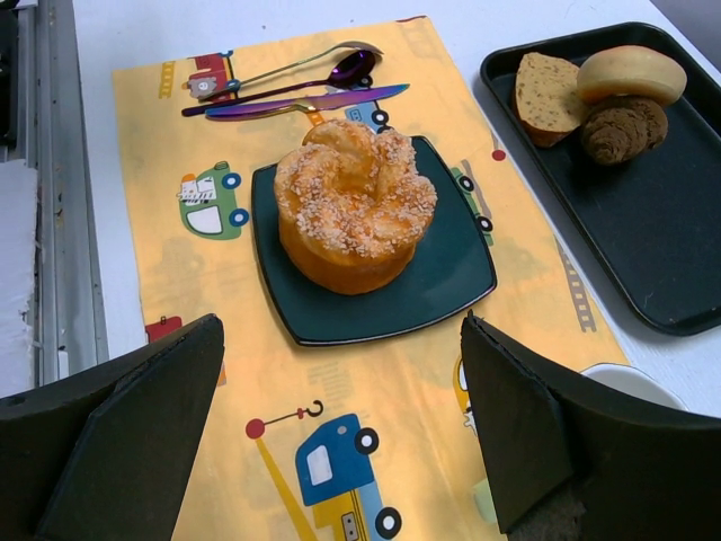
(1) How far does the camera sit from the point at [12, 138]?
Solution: 429 millimetres
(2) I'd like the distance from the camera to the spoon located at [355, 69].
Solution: 472 millimetres
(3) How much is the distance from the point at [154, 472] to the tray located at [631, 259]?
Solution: 420 millimetres
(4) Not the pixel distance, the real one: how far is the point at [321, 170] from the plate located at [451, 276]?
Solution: 135 millimetres
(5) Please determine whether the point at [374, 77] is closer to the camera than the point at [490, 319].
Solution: no
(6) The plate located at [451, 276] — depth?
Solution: 359 millimetres
